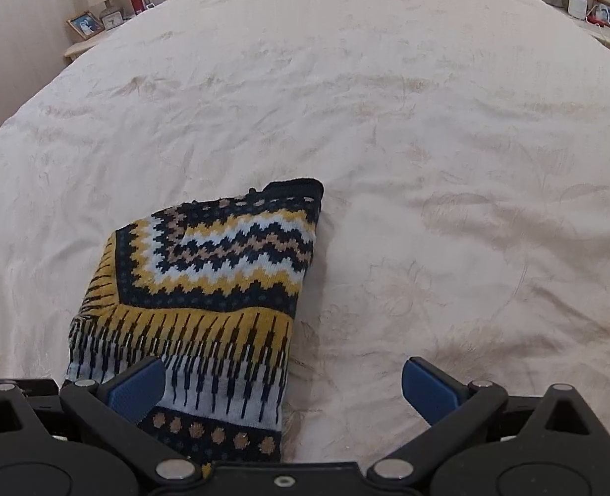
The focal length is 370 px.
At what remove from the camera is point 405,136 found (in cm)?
46.0

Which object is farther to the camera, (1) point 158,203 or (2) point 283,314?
(1) point 158,203

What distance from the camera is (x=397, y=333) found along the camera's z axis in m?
0.271

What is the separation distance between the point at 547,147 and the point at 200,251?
42.6 centimetres

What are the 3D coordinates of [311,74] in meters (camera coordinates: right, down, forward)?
(0.014, -0.308, 0.609)

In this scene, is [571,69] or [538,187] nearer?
[538,187]

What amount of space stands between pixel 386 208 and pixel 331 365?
180 mm

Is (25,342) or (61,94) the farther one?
(61,94)

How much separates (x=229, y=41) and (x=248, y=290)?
76.9 cm

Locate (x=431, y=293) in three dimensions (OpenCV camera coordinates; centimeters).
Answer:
(10.6, 3.6, 29.6)

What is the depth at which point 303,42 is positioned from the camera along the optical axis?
0.733 metres

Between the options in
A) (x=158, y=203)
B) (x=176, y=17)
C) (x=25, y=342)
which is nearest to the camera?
(x=25, y=342)

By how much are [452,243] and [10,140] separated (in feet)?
3.090

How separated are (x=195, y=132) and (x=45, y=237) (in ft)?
0.884

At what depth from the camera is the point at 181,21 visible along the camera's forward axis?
0.997 metres

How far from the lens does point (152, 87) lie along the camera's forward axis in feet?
2.178

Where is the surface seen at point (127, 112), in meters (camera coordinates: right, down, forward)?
(-0.332, -0.265, 0.616)

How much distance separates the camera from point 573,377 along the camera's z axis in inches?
9.05

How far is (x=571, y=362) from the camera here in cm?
23.9

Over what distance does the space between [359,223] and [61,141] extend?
0.619 m

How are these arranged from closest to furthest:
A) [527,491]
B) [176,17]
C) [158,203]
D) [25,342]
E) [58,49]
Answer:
[527,491]
[25,342]
[158,203]
[176,17]
[58,49]

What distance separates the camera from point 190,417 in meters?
0.227

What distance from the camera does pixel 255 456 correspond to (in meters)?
0.211
